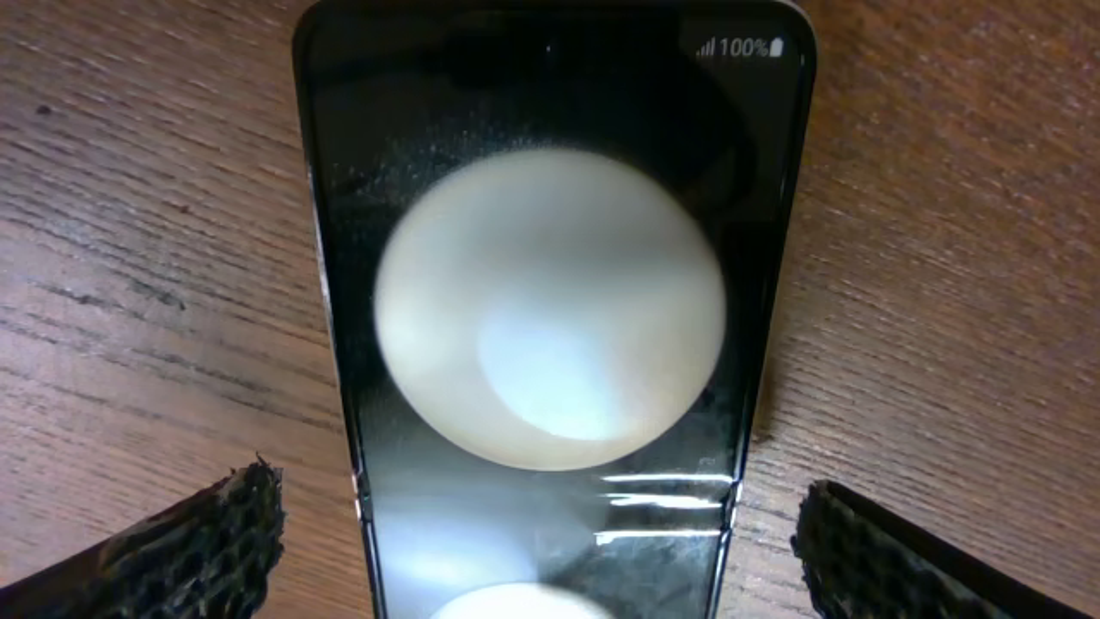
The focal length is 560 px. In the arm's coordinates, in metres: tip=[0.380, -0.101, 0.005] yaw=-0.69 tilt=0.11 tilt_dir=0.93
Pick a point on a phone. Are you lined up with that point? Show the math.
Phone: at (662, 85)
Going straight down, the gripper lands at: (546, 475)
Gap right in the image: about 0.017 m
Gap up in the image: about 0.067 m
Image right, in the arm's axes = (cos(yaw), sin(yaw)) = (cos(-0.69), sin(-0.69)) = (0.771, -0.637)
Image up, in the arm's axes = (-sin(yaw), cos(yaw)) = (0.637, 0.771)
Move = gap right * image right + gap up * image up = 0.017 * (0.771, -0.637) + 0.067 * (0.637, 0.771) = (0.056, 0.041) m
New position = tip + move = (0.380, -0.101) + (0.056, 0.041) = (0.436, -0.060) m
Distance to move = sqrt(0.056^2 + 0.041^2) = 0.069 m
Lined up (within 0.02 m)? 0.069 >= 0.02, so no
